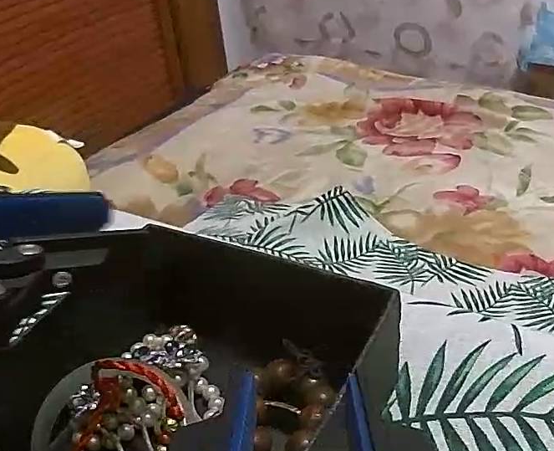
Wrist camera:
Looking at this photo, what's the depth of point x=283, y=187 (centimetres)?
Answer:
91.8 centimeters
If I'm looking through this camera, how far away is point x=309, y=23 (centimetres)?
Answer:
208.8 centimeters
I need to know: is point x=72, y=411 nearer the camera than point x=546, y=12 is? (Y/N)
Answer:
Y
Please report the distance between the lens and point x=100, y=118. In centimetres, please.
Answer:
115.3 centimeters
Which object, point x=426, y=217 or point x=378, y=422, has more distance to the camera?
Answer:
Point x=426, y=217
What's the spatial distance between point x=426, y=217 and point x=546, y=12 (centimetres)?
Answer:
136.1 centimeters
